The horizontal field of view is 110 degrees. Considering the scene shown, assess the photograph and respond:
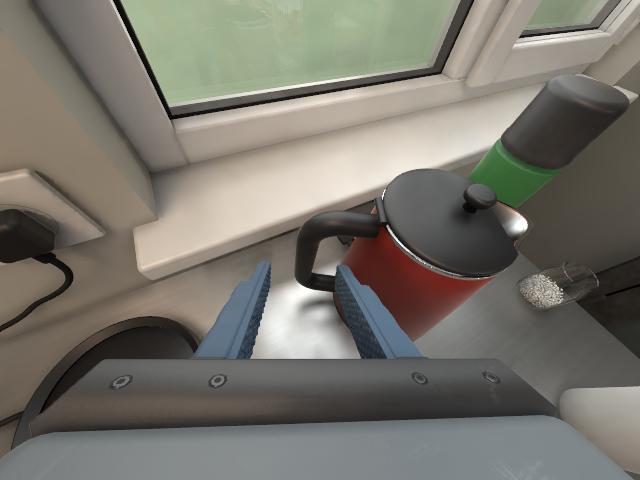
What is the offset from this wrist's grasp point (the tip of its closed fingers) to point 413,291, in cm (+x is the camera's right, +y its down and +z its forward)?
(9.7, 1.3, -0.7)

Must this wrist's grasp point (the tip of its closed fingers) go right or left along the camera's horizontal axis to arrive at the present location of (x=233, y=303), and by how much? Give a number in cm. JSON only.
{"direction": "left", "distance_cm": 3.2}

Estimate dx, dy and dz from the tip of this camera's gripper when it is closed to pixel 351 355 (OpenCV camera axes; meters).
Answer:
(0.058, 0.126, 0.106)

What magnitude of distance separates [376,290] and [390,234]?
0.07 meters

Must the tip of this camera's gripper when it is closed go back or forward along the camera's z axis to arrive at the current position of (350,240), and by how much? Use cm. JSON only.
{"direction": "forward", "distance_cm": 18.2}

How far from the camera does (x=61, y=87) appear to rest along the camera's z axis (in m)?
0.16

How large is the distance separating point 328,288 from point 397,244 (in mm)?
155

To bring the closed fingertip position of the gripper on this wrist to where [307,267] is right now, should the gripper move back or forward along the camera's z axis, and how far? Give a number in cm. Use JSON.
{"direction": "forward", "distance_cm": 5.2}

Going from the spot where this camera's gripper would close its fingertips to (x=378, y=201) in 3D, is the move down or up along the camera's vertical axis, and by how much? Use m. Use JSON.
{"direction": "up", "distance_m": 0.066}

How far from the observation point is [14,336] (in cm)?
29.2

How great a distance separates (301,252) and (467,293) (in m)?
0.15

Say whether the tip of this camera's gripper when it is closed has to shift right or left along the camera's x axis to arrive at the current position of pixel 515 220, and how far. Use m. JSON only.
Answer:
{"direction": "right", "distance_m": 0.200}

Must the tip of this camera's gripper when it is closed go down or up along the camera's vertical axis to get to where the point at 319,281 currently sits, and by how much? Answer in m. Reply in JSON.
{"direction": "down", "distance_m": 0.024}

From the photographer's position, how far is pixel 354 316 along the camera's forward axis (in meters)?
0.14

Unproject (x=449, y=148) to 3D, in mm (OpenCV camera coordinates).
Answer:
(227, -160, 396)

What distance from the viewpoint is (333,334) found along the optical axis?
0.32m

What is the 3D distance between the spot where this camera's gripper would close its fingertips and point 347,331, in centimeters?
16.8

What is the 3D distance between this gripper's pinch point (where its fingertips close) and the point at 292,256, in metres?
0.19

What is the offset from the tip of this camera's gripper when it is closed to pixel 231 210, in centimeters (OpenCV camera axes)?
(-9.5, -6.9, 7.6)

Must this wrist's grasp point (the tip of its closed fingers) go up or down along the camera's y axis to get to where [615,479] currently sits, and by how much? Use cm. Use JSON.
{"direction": "down", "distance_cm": 1.6}
